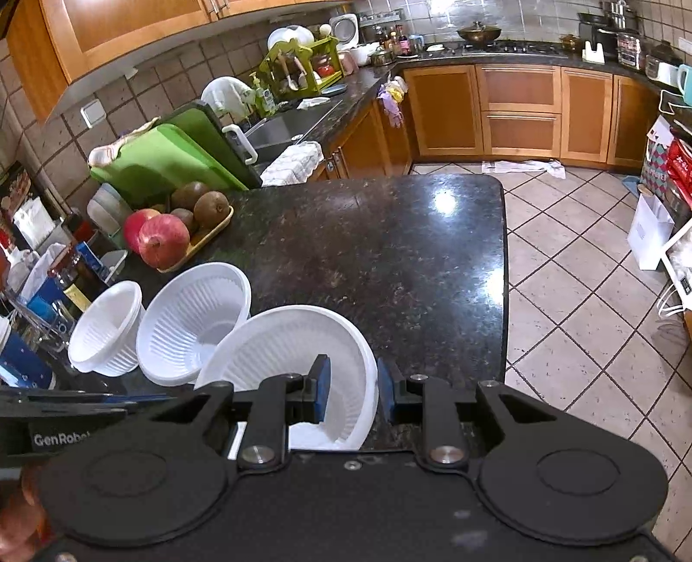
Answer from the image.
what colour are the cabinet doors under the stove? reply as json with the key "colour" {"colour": "brown"}
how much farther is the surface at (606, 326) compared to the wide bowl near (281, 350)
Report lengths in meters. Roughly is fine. 0.94 metres
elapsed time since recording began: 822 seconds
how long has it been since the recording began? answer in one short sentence it has been 822 seconds since the recording began.
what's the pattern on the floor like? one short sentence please the floor has pale square tiles with dark grout lines between them.
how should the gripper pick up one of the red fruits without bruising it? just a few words grip gently around its sides
